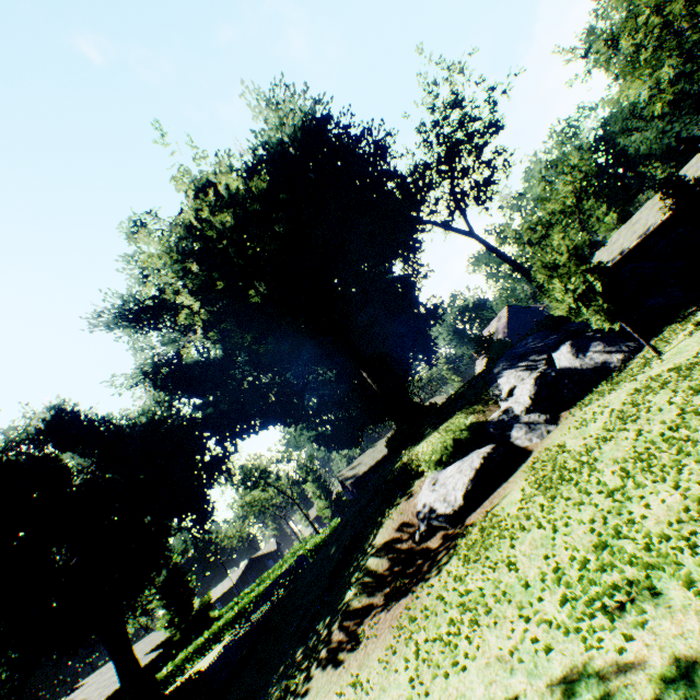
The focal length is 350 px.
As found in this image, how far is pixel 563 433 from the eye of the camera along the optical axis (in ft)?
36.0

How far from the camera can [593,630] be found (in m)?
3.93

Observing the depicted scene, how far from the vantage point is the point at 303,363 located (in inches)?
1081

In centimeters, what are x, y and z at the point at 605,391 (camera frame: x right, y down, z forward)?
(847, 136, 1161)

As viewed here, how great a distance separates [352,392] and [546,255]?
34.5 m

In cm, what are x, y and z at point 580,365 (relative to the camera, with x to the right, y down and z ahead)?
(913, 63, 1388)

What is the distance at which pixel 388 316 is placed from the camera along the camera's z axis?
4188cm

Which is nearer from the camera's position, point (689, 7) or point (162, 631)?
point (689, 7)

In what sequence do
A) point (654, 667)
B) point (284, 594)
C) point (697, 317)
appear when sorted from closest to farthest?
point (654, 667), point (697, 317), point (284, 594)

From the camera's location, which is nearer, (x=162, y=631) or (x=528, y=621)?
(x=528, y=621)

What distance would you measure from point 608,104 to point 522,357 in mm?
47349

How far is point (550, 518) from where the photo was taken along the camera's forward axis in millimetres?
6938

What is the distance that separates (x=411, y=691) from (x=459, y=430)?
31.2 ft

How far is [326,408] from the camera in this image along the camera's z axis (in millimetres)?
44000

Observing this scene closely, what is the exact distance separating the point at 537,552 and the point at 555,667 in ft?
8.41

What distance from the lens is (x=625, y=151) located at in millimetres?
70250

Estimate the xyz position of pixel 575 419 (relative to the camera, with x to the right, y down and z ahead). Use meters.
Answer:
(7.45, 2.29, 11.55)

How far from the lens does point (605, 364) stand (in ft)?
44.2

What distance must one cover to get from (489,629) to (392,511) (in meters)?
9.30

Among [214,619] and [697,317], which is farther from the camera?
[214,619]

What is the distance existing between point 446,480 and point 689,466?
26.0 ft

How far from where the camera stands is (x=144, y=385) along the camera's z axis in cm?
2911

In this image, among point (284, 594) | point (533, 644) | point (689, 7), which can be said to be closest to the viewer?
point (533, 644)
